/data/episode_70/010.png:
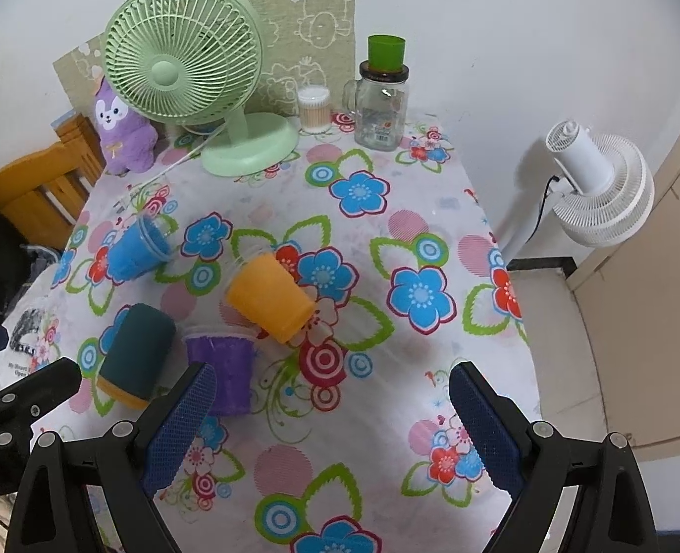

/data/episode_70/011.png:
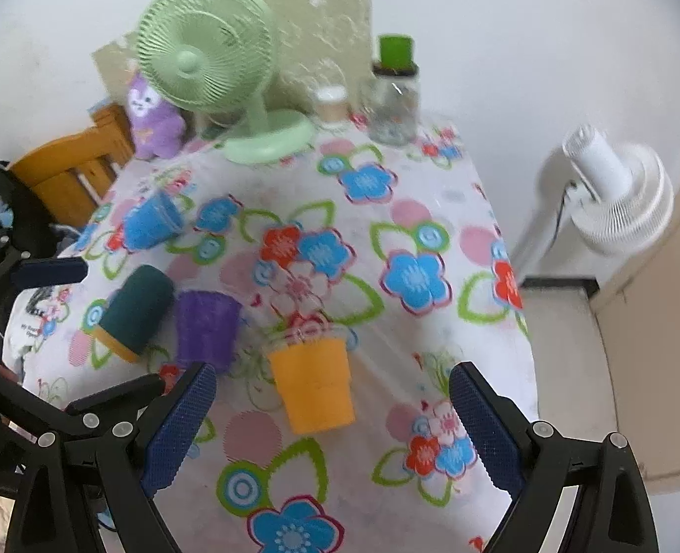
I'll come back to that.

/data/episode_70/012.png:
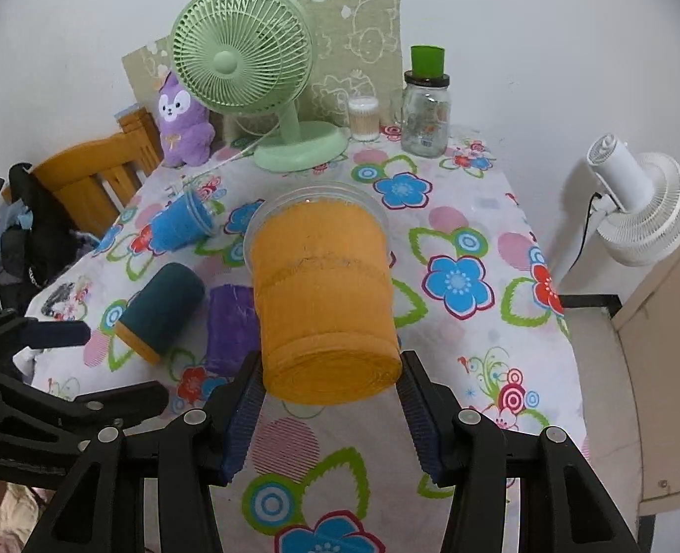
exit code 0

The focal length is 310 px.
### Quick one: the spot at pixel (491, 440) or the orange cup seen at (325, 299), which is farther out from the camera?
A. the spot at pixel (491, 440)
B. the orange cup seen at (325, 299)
B. the orange cup seen at (325, 299)

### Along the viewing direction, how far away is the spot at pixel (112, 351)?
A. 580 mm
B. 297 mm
B. 297 mm

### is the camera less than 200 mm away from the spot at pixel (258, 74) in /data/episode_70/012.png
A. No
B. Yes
A. No

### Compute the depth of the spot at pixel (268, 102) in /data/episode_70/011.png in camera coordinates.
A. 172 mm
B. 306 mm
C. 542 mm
C. 542 mm

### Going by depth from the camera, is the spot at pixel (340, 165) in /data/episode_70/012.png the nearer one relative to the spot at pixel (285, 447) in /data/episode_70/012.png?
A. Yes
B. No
B. No

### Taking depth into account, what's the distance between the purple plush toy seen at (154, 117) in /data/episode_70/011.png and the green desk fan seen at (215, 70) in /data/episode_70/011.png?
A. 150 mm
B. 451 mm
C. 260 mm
C. 260 mm

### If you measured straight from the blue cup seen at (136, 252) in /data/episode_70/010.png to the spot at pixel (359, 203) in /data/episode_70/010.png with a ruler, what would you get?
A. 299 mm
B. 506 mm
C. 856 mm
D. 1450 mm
A. 299 mm

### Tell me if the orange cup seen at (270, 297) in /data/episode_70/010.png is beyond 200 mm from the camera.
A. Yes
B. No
A. Yes

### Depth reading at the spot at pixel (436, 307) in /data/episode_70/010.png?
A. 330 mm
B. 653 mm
A. 330 mm

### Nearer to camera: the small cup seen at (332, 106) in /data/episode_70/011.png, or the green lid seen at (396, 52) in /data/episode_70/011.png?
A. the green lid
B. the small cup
A. the green lid

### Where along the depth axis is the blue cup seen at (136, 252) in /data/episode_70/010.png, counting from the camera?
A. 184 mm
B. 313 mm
B. 313 mm

